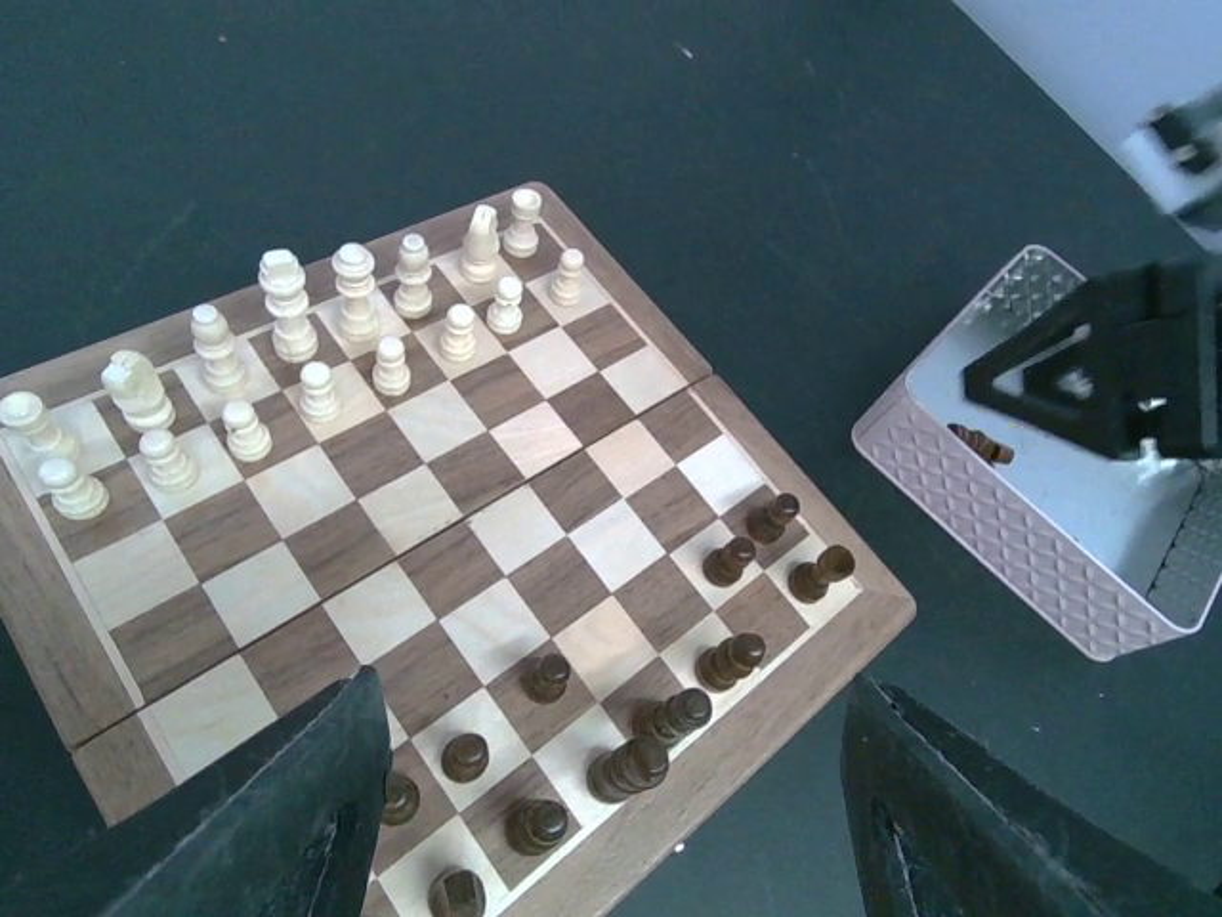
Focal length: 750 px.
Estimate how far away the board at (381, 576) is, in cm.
29.1
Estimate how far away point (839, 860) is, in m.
0.293
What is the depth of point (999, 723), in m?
0.337
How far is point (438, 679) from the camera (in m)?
0.267
